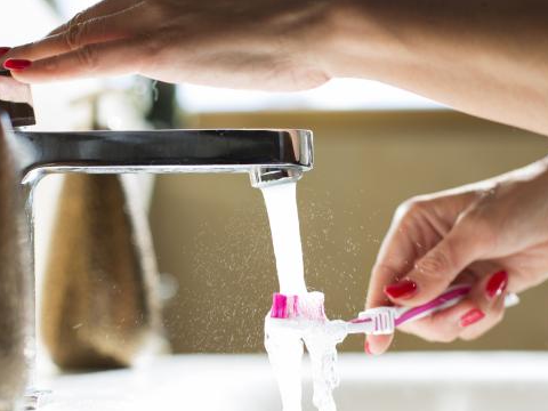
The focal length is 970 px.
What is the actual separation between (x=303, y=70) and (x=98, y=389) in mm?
236

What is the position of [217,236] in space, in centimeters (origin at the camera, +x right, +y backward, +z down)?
(-3, -59, 2)

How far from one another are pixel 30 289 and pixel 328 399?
0.59 ft

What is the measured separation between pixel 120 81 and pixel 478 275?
33cm

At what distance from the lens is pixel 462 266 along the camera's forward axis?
629mm

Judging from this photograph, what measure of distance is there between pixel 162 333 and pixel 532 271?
0.27 m

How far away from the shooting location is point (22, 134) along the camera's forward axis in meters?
0.45

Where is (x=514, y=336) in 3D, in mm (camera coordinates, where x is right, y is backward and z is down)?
(314, -1249, 171)

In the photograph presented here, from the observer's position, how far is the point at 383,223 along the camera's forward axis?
74 centimetres

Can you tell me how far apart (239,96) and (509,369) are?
461 mm

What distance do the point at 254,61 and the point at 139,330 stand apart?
0.26 m

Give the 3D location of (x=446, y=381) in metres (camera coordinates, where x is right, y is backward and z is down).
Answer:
(0.12, -0.66, 0.12)

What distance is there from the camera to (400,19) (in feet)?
1.41

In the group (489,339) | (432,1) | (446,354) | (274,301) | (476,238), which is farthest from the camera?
(489,339)

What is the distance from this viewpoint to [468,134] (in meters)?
1.27

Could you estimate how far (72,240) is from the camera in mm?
658

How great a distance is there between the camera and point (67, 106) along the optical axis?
742 mm

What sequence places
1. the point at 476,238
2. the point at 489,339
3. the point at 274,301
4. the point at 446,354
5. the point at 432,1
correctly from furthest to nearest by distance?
the point at 489,339, the point at 446,354, the point at 476,238, the point at 274,301, the point at 432,1

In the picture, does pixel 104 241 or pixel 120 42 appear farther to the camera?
pixel 104 241

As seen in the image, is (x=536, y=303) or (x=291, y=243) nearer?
(x=291, y=243)

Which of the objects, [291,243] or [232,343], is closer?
[291,243]

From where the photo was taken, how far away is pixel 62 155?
1.48ft

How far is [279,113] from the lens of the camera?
3.63ft
